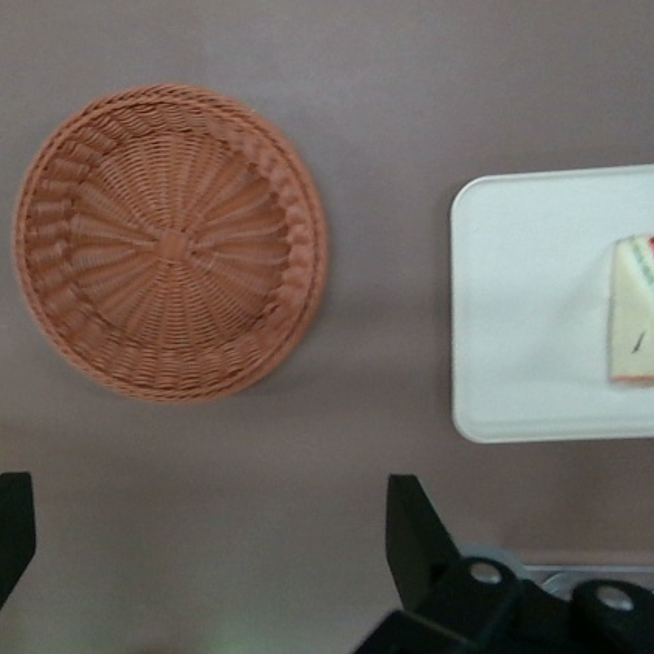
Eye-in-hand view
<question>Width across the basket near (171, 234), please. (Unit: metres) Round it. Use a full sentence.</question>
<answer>From the image, the width of the basket near (171, 234) is estimated at 0.29 m.</answer>
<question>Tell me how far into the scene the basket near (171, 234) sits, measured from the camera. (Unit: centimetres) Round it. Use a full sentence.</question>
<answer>The distance between the lens and the basket near (171, 234) is 59 cm.</answer>
